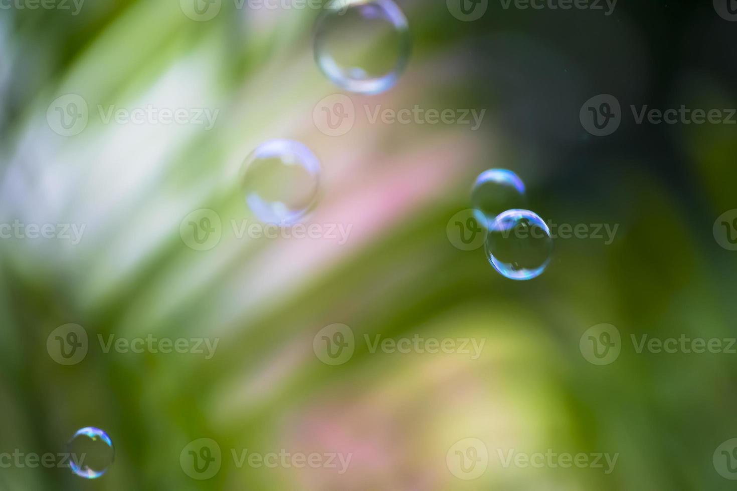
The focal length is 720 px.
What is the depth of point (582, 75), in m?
0.34
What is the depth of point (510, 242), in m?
0.29
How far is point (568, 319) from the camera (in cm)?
34.5
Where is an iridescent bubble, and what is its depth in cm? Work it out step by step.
Pixel: (281, 181)
Edge pixels: (276, 223), (285, 140)
Span in the image = sqrt((285 - 276)^2 + (223 - 140)^2) = 83 px
Physical span ≈ 3.5 cm
Depth = focal length * physical span / span in the image = 720 * 3.5 / 83 = 30.4 cm
